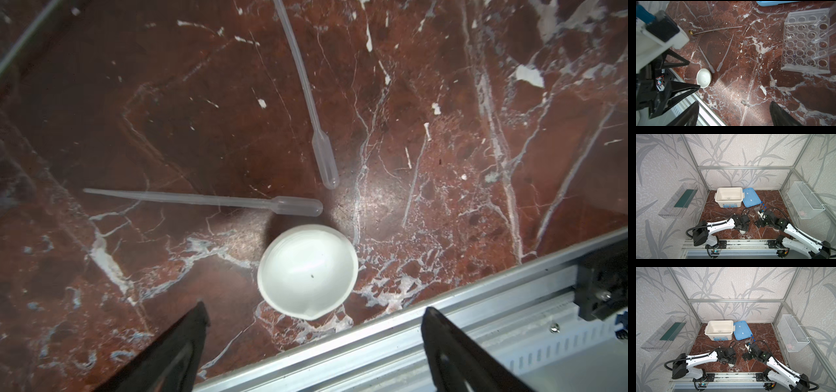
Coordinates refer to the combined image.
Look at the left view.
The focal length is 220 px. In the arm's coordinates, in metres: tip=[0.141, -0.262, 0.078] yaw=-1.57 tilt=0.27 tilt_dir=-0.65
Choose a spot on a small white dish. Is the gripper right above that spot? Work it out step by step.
Small white dish: pixel (307, 271)
Where the gripper would land: (296, 253)
Error right in the picture ≈ 0.009 m
Error up in the picture ≈ -0.019 m
Picture right, in the arm's axes = (cos(yaw), sin(yaw)) = (cos(-1.57), sin(-1.57)) = (0.001, -1.000)
Picture up, in the arm's axes = (-sin(yaw), cos(yaw)) = (1.000, 0.001)
Move = error right * picture right + error up * picture up = 0.009 * (0.001, -1.000) + (-0.019) * (1.000, 0.001) = (-0.019, -0.009) m
Target = tip + move = (0.141, -0.262) + (-0.019, -0.009) = (0.122, -0.271) m
Distance to move = sqrt((-0.019)^2 + (-0.009)^2) = 0.021 m
Lined up (within 0.02 m)? 0.021 >= 0.02, so no
